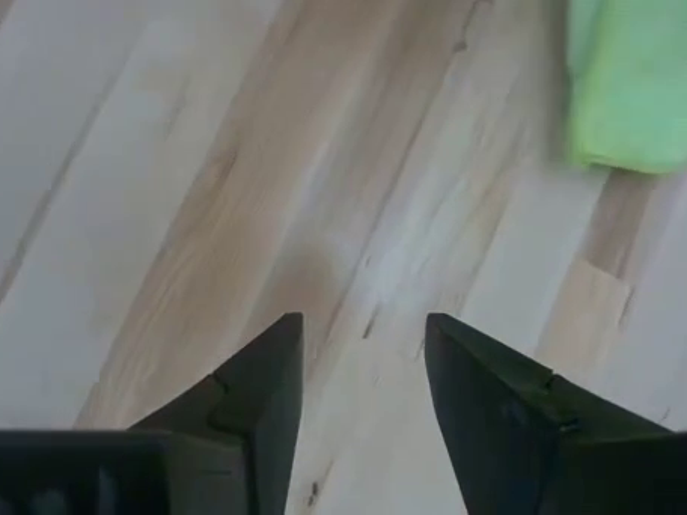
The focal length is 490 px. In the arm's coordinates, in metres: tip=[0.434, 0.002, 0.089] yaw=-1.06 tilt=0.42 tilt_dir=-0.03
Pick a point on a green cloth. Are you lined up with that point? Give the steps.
Green cloth: pixel (672, 32)
Spot straight below the gripper: (290, 290)
Offset right in the image ≈ 0.173 m
Offset up in the image ≈ 0.116 m
Image right, in the arm's axes = (cos(yaw), sin(yaw)) = (cos(-1.06), sin(-1.06)) = (0.489, -0.872)
Image up, in the arm's axes = (-sin(yaw), cos(yaw)) = (0.872, 0.489)
Move = offset right * image right + offset up * image up = 0.173 * (0.489, -0.872) + 0.116 * (0.872, 0.489) = (0.186, -0.094) m
Goal = tip + move = (0.434, 0.002) + (0.186, -0.094) = (0.620, -0.092) m
Length of the move = sqrt(0.186^2 + (-0.094)^2) = 0.208 m
Lined up (within 0.02 m)? 0.208 >= 0.02, so no
